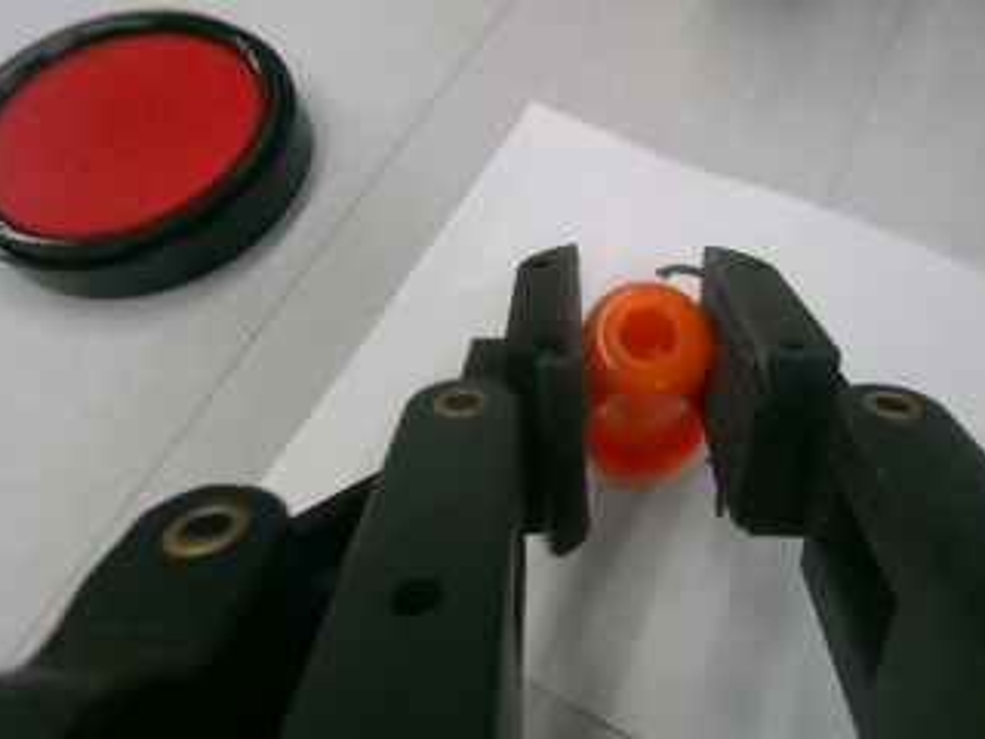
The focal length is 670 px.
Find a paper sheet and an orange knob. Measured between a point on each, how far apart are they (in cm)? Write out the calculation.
Paper sheet: pixel (672, 632), depth ≈ 10.6 cm
Orange knob: pixel (644, 324), depth ≈ 10.4 cm
Difference in the image plane ≈ 4.9 cm
Depth difference = 10.6 - 10.4 = 0.2 cm
Total distance = √(difference in the image plane² + depth difference²) = √(4.9² + 0.2²) = 4.9 cm
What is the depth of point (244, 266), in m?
0.14
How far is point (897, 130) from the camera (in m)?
0.15
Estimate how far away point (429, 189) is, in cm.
14.4
